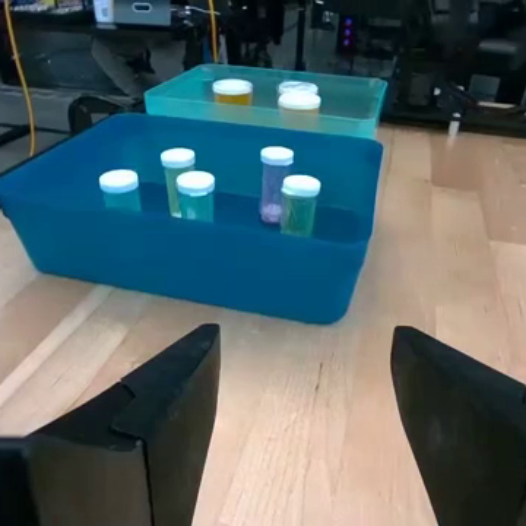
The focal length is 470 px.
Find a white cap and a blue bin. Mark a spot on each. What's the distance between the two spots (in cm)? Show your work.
White cap: at (119, 181), depth ≈ 33.9 cm
Blue bin: at (228, 263), depth ≈ 29.9 cm
Gap in the image plane ≈ 10.1 cm
Depth gap = 33.9 - 29.9 = 4.0 cm
Total distance = √(gap in the image plane² + depth gap²) = √(10.1² + 4.0²) = 10.9 cm
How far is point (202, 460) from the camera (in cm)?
9.1
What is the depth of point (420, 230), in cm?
42.7
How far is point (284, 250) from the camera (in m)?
0.282
